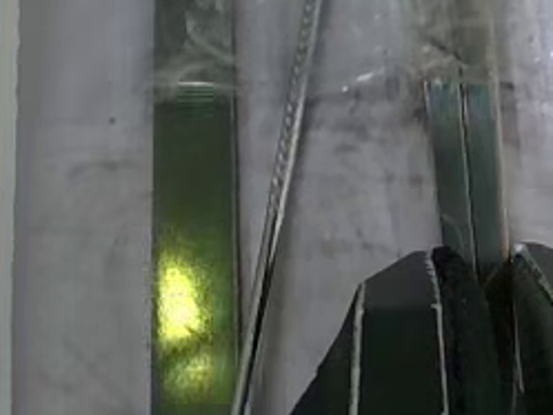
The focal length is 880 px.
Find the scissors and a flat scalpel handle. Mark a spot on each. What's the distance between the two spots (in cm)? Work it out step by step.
Scissors: pixel (447, 27), depth ~ 11.5 cm
Flat scalpel handle: pixel (187, 138), depth ~ 11.5 cm
Offset across the image ~ 3.7 cm
Depth offset = 11.5 - 11.5 = 0.0 cm
Total distance = sqrt(offset across the image**2 + depth offset**2) = sqrt(3.7**2 + 0.0**2) = 3.7 cm
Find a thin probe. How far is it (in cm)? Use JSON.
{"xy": [305, 67], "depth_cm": 11.6}
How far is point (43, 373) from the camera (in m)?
0.114
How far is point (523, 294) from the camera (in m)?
0.090
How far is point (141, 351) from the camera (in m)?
0.113
